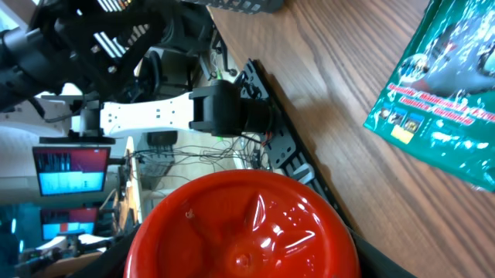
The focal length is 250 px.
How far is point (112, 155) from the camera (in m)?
1.609
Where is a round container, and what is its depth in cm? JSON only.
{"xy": [243, 225], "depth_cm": 8.1}
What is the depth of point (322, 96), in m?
0.406
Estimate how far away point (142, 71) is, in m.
2.334
